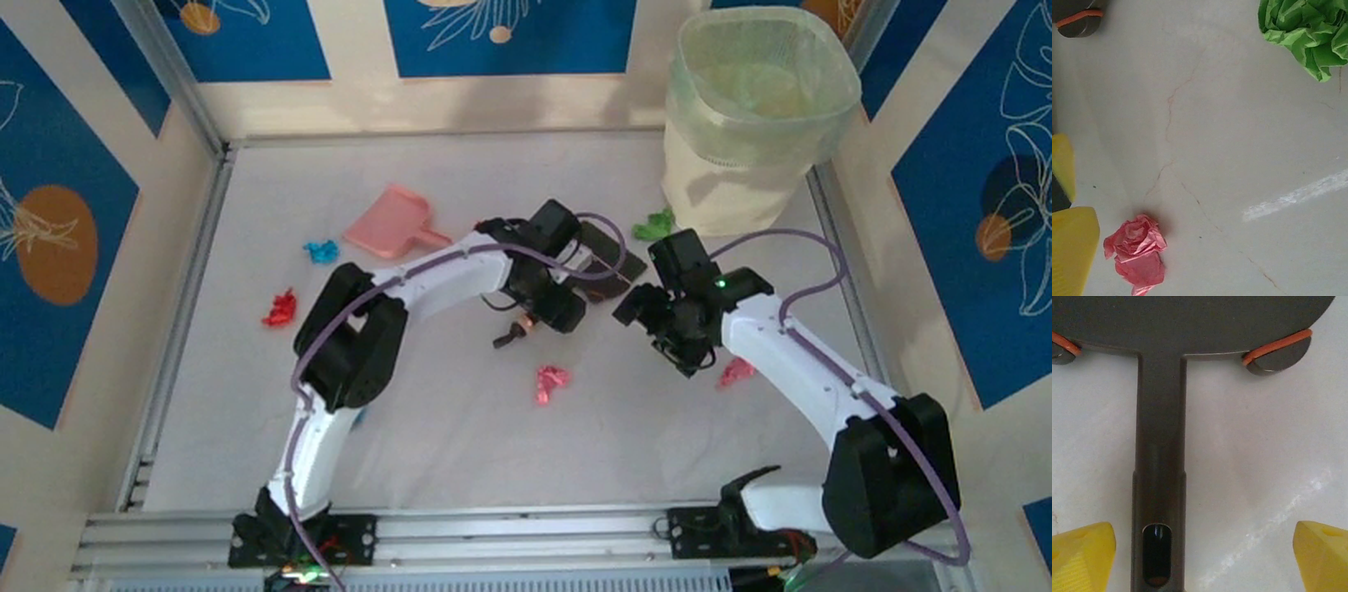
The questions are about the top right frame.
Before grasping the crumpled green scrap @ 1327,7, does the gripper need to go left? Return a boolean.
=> False
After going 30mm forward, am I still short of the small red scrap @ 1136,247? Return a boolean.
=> True
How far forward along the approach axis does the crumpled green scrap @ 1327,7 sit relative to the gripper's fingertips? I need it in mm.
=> About 65mm
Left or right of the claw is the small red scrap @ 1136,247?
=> Left
